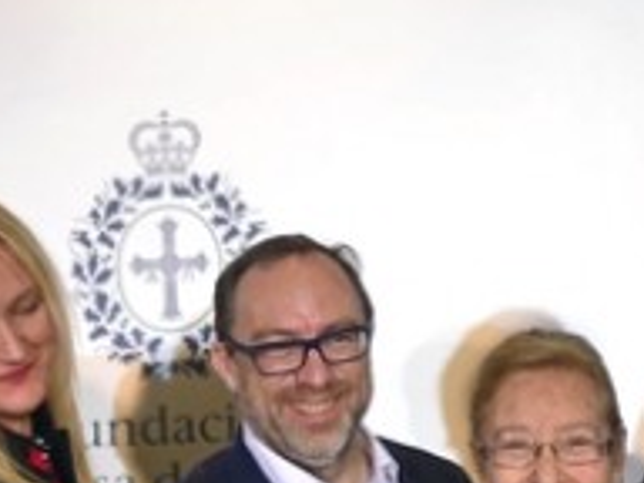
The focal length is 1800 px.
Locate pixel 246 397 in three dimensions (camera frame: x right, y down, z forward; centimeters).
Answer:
(-12, 25, 282)

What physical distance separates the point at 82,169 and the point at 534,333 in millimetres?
869

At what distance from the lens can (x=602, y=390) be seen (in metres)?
2.50

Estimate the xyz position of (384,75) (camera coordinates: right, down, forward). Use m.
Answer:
(0.11, -0.29, 3.15)

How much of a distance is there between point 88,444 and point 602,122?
1.04 meters

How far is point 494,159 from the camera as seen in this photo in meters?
3.11

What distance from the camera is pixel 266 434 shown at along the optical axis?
111 inches

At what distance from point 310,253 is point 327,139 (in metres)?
0.28

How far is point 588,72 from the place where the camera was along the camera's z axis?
310 cm

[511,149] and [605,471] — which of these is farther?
[511,149]

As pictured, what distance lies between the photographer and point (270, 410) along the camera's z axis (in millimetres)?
2803

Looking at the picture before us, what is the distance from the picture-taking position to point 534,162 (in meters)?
3.09

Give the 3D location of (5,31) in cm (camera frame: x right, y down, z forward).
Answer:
(-56, -37, 323)

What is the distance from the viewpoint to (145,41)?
319 centimetres

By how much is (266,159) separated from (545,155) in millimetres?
483

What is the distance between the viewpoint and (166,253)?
10.3 ft

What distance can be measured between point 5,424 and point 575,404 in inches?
36.8

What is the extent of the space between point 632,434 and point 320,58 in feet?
2.78

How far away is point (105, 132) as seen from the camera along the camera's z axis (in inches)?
125
